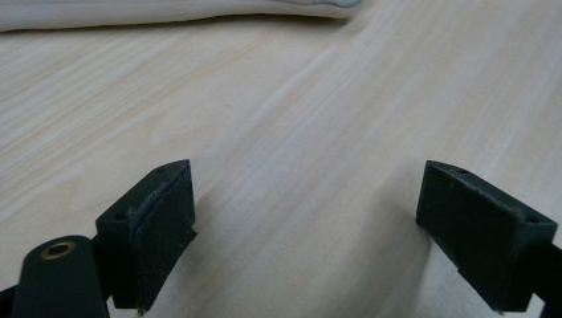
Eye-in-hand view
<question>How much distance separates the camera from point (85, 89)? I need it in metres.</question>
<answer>About 0.133 metres.</answer>
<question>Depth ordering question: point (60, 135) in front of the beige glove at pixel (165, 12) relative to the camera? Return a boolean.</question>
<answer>True</answer>
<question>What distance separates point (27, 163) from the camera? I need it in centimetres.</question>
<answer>11.5 centimetres, roughly.</answer>
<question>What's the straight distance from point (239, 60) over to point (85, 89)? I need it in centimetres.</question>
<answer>Just about 7.3 centimetres.</answer>
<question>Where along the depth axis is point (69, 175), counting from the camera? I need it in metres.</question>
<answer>About 0.113 metres from the camera.</answer>
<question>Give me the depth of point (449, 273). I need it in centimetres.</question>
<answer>Around 9.6 centimetres.</answer>
